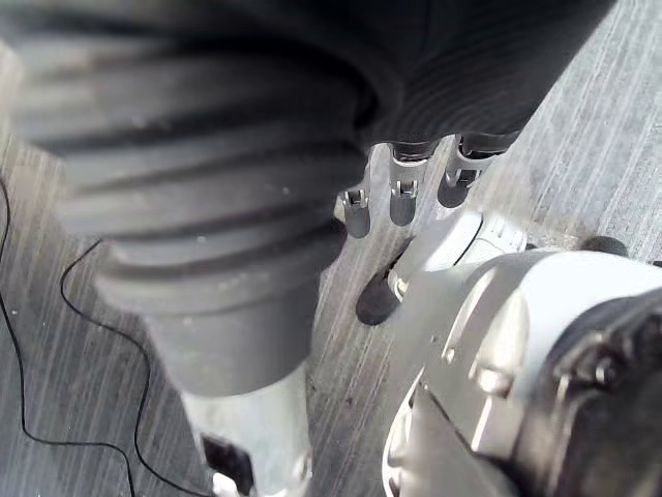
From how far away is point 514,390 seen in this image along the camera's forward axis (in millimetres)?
80

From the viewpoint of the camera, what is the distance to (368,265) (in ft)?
2.00

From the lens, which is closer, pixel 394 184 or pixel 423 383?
pixel 423 383

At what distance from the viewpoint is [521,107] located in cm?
9.4

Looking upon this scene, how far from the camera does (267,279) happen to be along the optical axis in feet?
0.17

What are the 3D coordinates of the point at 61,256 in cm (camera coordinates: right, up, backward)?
(-57.9, 0.7, -68.7)

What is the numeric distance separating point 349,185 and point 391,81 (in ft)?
0.07

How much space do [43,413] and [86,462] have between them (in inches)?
6.28

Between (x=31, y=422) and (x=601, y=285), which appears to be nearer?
(x=601, y=285)

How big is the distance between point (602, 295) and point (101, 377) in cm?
90.2

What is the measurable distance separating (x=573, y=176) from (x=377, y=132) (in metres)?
0.65

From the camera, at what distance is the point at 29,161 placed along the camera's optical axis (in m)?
0.67

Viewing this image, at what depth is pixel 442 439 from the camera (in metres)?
0.10

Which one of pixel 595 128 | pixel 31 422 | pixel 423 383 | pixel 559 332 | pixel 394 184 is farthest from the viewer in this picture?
pixel 31 422

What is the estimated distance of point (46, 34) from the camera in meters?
0.04

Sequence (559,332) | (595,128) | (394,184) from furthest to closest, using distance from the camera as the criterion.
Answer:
1. (595,128)
2. (394,184)
3. (559,332)

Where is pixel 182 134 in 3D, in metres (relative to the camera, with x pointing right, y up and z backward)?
(-0.021, 0.019, -0.046)

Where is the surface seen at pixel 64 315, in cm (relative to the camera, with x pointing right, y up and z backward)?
(-58.8, -12.7, -70.5)

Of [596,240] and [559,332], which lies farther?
[596,240]

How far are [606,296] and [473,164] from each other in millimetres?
91

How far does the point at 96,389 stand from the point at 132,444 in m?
0.16

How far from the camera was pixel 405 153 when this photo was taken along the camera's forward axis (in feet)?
0.51

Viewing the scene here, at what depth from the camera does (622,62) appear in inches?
20.41
